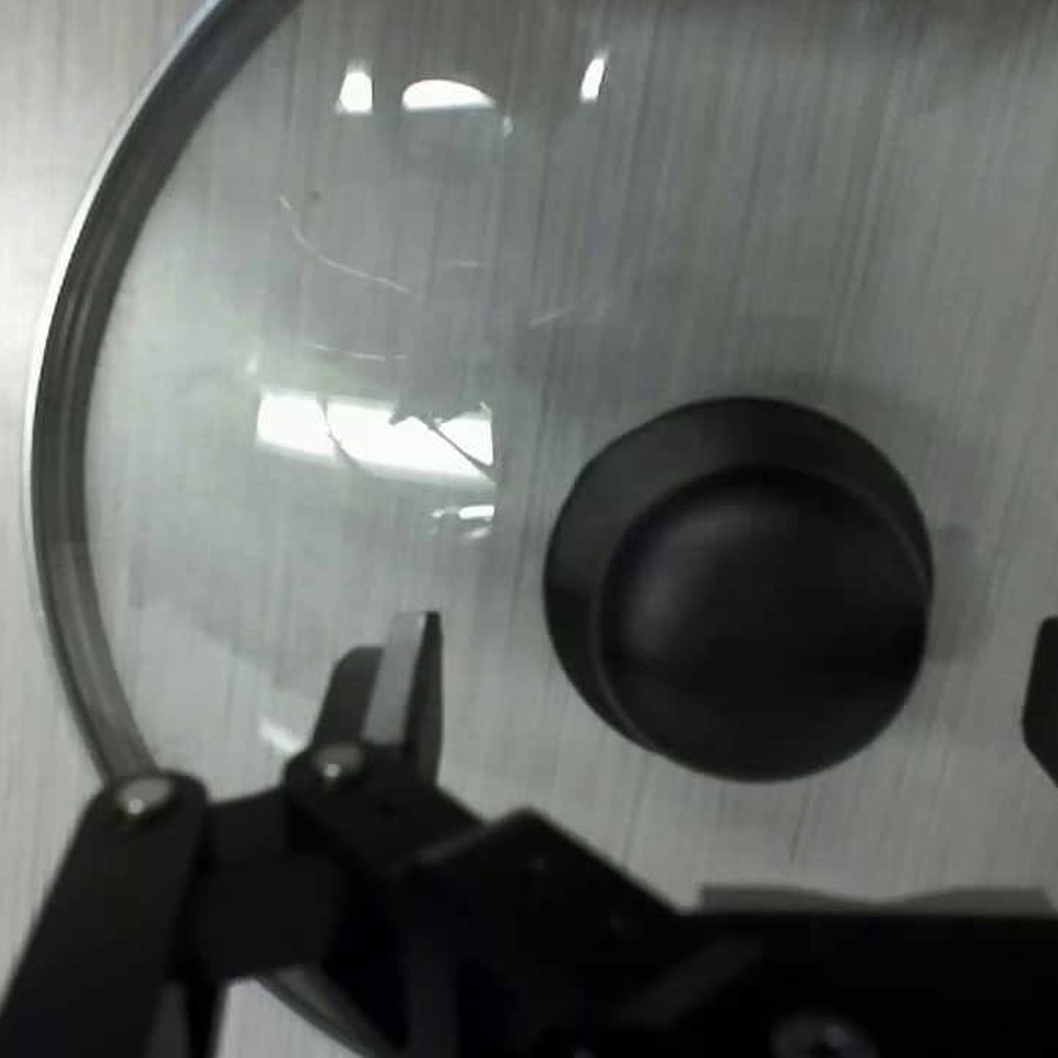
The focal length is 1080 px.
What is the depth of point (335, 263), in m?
0.194
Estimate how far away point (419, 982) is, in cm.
9.9
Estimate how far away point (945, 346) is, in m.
0.195
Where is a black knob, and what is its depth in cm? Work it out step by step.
Position in the image: (756, 603)
Edge pixels: (563, 505), (922, 665)
Size in the image = √((922 − 563)² + (665 − 505)²) = 393 px
True size ≈ 5.9 cm
Depth = focal length × true size ÷ size in the image = 1080 × 5.9 ÷ 393 = 16.2 cm
